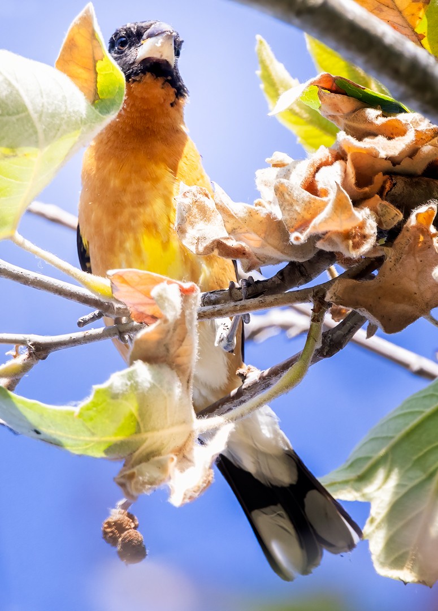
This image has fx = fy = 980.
**Question:** What is the longest dimension of the black-headed grosbeak in centimeters?
**Answer:** approx. 17 centimetres

**Question:** How far is the black-headed grosbeak from me, looking through this camera in centimeters?
**Answer:** approx. 27 centimetres

